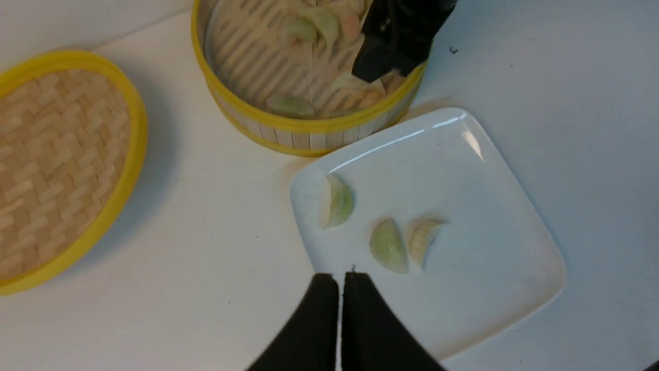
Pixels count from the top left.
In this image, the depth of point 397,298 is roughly 0.467 m.
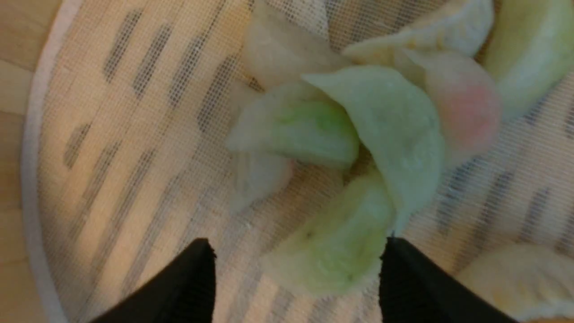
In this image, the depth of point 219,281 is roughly 0.143 m.
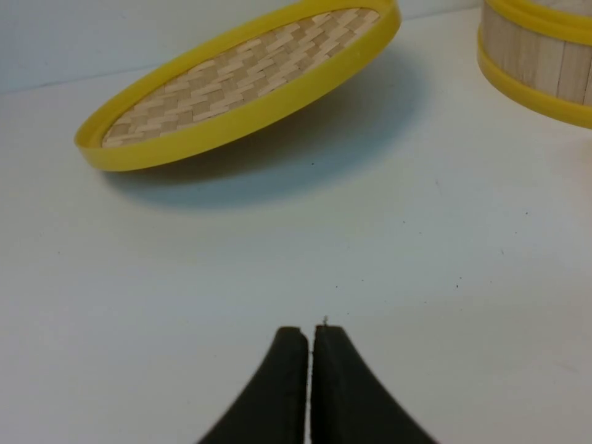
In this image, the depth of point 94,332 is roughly 0.316 m.
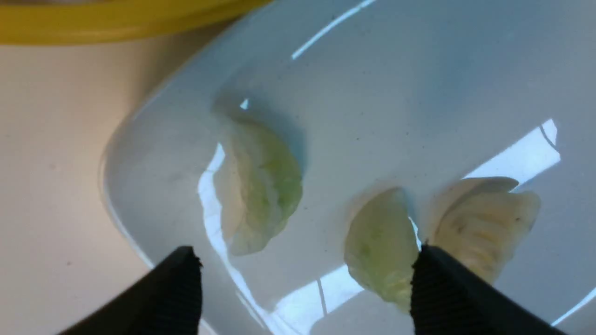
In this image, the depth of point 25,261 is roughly 0.168 m.
